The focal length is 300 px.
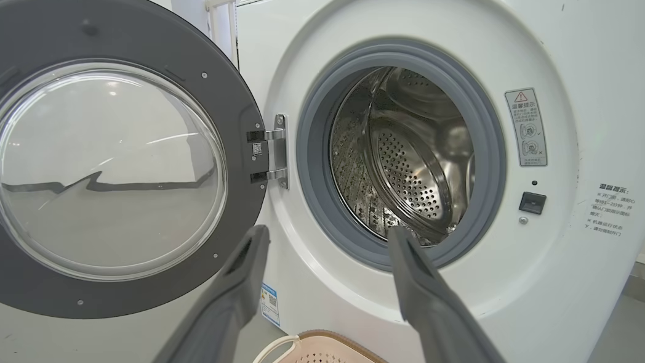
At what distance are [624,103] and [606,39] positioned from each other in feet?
0.188

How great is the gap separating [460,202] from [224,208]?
1.850 feet

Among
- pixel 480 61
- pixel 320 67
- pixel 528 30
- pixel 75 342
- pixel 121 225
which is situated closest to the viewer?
pixel 528 30

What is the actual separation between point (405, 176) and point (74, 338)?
3.166 ft

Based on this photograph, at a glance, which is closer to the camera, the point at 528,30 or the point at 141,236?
the point at 528,30

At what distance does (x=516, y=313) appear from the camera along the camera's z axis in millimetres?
351

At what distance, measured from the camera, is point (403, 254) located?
9.1 centimetres

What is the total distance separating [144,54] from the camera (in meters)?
0.420

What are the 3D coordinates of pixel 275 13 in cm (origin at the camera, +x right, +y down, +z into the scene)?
(-7.7, -26.8, 50.8)

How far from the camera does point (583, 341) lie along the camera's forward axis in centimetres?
31.1

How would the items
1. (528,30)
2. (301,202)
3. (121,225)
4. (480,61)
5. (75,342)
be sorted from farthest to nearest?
(75,342) → (301,202) → (121,225) → (480,61) → (528,30)

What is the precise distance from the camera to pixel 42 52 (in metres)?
0.358

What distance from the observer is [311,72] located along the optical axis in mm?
509

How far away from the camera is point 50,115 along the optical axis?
0.365m

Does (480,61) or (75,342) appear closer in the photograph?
(480,61)

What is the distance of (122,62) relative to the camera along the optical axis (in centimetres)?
40.7

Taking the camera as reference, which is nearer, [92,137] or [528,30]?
[528,30]

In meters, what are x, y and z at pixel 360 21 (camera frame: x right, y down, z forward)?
(0.051, -0.217, 0.433)

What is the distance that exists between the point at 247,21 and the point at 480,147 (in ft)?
1.463

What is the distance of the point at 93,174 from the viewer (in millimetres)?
397

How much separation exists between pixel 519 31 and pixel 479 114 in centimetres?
8.7

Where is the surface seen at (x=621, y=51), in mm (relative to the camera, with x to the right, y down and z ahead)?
(253, -110, 257)

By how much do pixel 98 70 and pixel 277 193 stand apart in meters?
0.348
